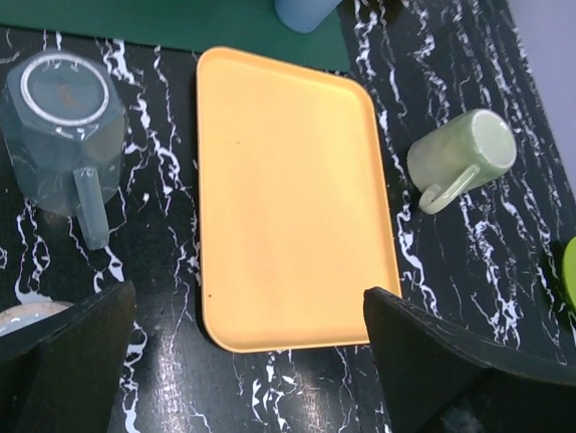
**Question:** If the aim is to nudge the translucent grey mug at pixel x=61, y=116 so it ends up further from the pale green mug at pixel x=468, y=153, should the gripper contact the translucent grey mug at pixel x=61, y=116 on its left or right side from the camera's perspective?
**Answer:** right

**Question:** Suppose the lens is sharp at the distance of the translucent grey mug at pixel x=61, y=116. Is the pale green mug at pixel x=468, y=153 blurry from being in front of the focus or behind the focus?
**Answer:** behind the focus

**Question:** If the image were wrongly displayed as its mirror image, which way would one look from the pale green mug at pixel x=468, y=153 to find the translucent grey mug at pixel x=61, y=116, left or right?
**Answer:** right

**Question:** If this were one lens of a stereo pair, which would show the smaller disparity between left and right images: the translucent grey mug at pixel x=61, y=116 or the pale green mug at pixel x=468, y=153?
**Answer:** the pale green mug

